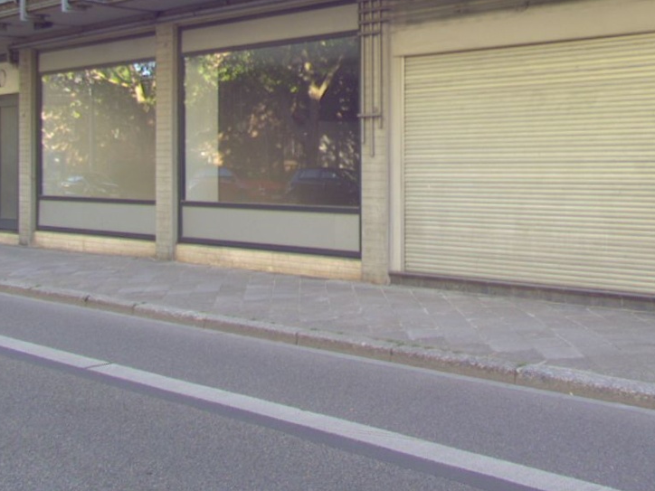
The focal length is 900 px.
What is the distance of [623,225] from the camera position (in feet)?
28.2

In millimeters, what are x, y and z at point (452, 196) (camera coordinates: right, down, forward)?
(1382, -528, 9919)

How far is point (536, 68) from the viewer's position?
9.09m

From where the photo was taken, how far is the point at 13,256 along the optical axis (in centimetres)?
1497

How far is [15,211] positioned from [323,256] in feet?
25.1

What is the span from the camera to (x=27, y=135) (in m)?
15.8

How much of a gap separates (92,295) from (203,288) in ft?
4.27

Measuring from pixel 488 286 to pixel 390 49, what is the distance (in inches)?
113

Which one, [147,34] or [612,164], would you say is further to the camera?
[147,34]

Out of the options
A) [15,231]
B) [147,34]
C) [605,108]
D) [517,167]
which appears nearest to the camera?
[605,108]

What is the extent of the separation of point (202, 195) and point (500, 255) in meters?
5.43

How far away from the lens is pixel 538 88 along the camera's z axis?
9.07 meters

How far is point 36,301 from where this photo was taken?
11.2 m

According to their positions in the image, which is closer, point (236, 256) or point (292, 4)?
point (292, 4)

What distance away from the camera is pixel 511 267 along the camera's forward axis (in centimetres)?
947

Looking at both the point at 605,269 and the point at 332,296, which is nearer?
the point at 605,269

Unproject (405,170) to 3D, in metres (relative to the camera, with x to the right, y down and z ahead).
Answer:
(0.91, -0.85, 10.31)

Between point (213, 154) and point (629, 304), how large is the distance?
6984 mm

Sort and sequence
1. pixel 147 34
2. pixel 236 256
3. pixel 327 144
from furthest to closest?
pixel 327 144 → pixel 147 34 → pixel 236 256

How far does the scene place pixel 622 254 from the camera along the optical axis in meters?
8.61

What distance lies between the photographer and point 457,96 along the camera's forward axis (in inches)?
385

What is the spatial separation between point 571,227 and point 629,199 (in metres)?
0.67

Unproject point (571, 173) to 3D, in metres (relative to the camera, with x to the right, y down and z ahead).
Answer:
(2.44, -0.71, 8.93)
